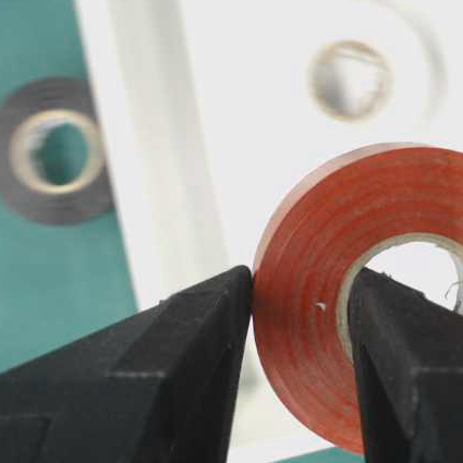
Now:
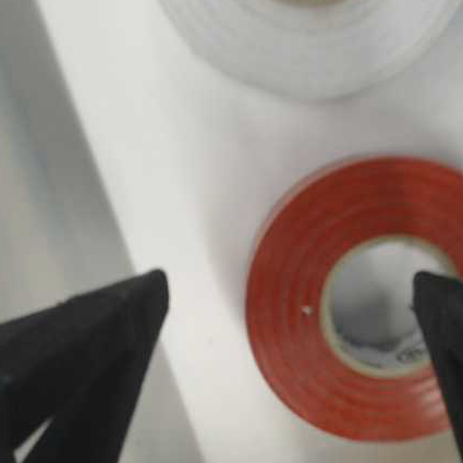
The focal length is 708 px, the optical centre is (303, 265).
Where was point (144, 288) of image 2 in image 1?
on the gripper
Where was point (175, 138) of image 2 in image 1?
[268, 185]
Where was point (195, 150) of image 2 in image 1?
[278, 193]
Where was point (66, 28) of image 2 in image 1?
[218, 122]
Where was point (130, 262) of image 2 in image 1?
[235, 251]
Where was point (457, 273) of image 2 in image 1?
moved
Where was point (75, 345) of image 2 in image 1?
on the gripper
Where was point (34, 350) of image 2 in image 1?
on the gripper
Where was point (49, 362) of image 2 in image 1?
on the gripper
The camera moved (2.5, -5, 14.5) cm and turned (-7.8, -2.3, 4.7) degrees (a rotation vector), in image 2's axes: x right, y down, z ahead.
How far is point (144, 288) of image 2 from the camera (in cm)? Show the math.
In image 1: it moves with the camera, so can't triangulate
Depth ≈ 14.5 cm
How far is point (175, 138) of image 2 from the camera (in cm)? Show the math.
In image 1: (268, 185)
Lens distortion: small
Without the rotation = (268, 185) rotated by (7.8, 2.3, -4.7) degrees = (285, 88)
Disparity in x = 285 - 175 = 110 px
Pixels from centre = 285 - 303 = -18 px
Depth = (focal length * move right - pixels from centre * move ahead) / disparity = (708 * 2.5 - (-18) * 14.5) / 110 = (1770 - (-261)) / 110 = 2031 / 110 = 18.5 cm
